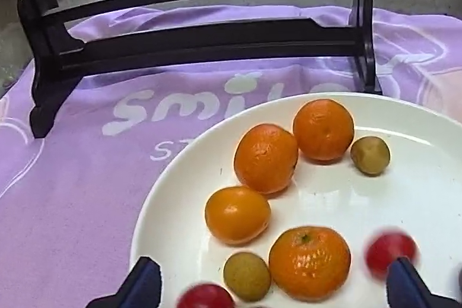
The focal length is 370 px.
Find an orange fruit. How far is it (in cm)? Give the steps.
Pixel: (309, 260)
Edges: (268, 263), (349, 263)
Apparent span = 349 - 268 = 81 px
Real span ~ 4.2 cm
Distance from the camera = focal length * real span / apparent span = 370 * 4.2 / 81 = 19.2 cm
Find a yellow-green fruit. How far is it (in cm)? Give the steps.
Pixel: (247, 273)
Edges: (227, 261), (267, 291)
Apparent span = sqrt((267 - 227)**2 + (291 - 261)**2) = 50 px
Real span ~ 2.7 cm
Distance from the camera = focal length * real span / apparent span = 370 * 2.7 / 50 = 20.0 cm
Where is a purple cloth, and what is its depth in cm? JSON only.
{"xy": [22, 230], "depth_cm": 23.7}
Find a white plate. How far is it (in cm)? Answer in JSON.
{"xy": [448, 187], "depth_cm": 24.3}
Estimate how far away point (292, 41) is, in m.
0.340
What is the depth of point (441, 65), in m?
0.350
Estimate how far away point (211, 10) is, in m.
0.469
